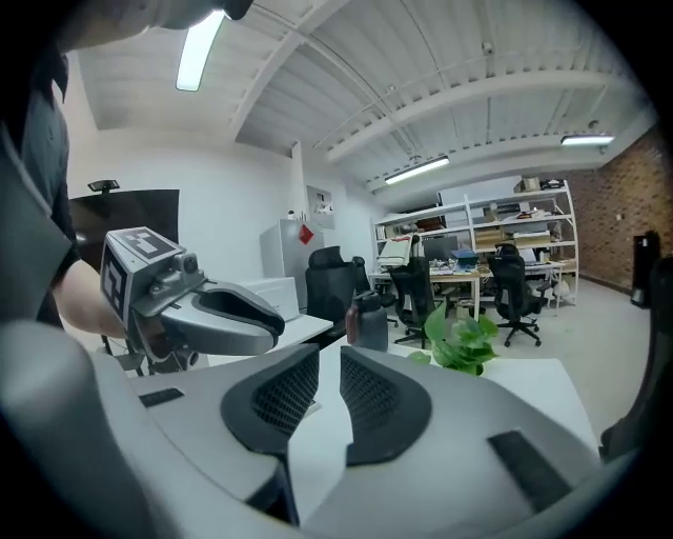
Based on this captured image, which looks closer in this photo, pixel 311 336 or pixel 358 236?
pixel 311 336

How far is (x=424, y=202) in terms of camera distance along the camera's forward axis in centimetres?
373.6

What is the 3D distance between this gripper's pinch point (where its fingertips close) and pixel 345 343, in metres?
0.573

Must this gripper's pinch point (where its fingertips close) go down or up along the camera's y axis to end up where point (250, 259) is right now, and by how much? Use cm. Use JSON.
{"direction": "up", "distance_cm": 14.1}

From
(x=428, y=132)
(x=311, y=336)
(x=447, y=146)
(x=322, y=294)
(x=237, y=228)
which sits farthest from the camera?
(x=447, y=146)

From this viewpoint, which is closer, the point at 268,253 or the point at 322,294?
the point at 322,294

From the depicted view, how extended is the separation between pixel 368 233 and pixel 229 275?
2.657m

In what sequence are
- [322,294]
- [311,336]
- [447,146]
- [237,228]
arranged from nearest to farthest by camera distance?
[311,336] → [322,294] → [237,228] → [447,146]

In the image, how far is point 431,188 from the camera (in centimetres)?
290.5

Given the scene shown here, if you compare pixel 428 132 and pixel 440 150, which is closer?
pixel 428 132

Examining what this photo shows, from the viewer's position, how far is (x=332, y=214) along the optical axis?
228.7cm

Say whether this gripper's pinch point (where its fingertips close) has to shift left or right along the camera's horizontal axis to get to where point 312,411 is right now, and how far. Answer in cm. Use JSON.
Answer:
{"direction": "left", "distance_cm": 3.9}

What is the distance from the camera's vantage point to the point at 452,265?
6.624 ft

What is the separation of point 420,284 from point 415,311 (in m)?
0.258

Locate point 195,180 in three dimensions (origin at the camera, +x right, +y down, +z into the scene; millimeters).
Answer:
(-1407, -893, 1205)

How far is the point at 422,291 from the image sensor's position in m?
1.354

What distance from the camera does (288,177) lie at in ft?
6.537

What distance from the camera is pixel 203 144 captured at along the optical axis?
3.984 ft

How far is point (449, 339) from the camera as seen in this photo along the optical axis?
288 millimetres

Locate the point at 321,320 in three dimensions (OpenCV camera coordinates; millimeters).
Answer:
(-63, 304, 884)

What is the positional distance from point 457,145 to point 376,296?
332.4cm

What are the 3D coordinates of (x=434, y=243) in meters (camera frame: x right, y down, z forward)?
(1.630, -0.379, 2.261)

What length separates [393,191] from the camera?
11.057 feet

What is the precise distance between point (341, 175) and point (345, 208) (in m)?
0.623

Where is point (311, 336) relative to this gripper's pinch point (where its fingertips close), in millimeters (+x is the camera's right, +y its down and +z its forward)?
(-91, 275, 614)

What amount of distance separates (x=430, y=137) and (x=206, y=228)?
130.06 inches

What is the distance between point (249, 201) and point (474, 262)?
9.635 ft
